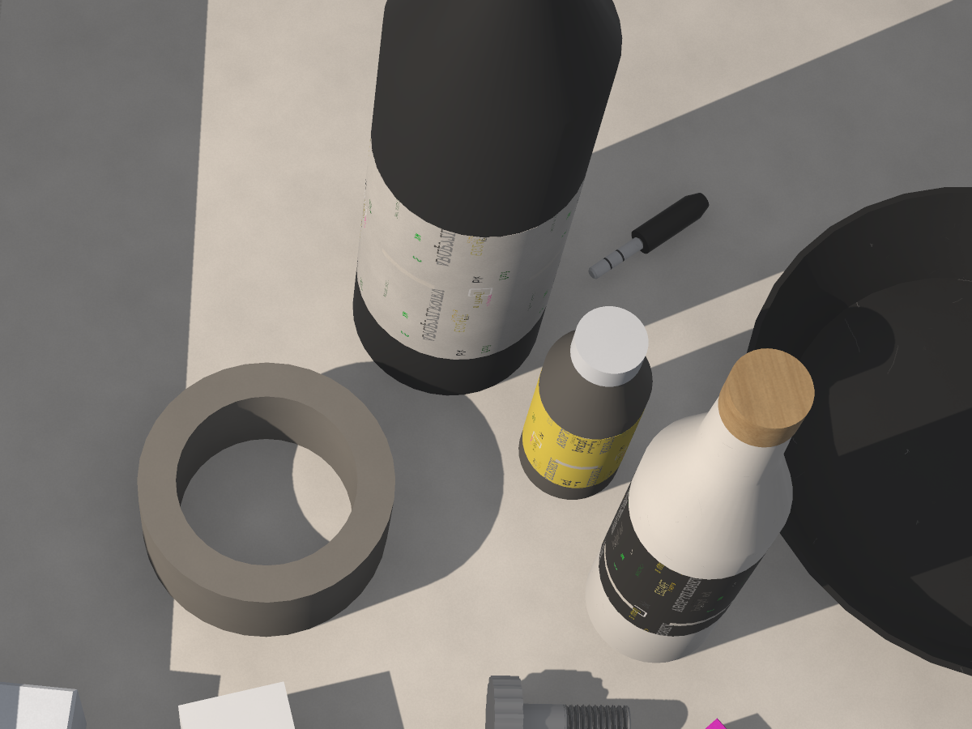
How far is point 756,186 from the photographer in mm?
1014

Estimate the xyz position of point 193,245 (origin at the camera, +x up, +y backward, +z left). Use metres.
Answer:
(0.055, -0.969, 0.136)

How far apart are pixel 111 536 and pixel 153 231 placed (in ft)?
0.496

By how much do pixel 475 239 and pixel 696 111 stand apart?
0.253 m

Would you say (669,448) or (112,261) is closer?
(669,448)

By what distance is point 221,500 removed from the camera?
919 mm

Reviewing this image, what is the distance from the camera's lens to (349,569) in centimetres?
86.2

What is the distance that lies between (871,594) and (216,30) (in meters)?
0.414

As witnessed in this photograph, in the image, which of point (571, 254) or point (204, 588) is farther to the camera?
point (571, 254)

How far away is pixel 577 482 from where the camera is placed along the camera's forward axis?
91.7 cm

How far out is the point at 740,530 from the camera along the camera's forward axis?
2.535 feet

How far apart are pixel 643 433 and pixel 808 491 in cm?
7.9

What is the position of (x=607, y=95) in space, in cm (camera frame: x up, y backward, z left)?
(9.8, -76.1, -4.4)

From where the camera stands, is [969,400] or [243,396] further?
[969,400]

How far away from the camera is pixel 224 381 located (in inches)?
35.06

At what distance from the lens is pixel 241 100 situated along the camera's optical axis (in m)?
1.004

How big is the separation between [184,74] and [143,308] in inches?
4.98

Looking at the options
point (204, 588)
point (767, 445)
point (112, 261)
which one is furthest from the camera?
point (112, 261)

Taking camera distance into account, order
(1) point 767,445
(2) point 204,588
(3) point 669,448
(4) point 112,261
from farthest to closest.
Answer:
(4) point 112,261
(2) point 204,588
(3) point 669,448
(1) point 767,445

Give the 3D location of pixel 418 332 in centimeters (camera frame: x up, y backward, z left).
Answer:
(1.4, -89.8, 2.9)

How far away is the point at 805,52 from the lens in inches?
41.34

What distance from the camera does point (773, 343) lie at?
37.28 inches

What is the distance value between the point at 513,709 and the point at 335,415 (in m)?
0.146
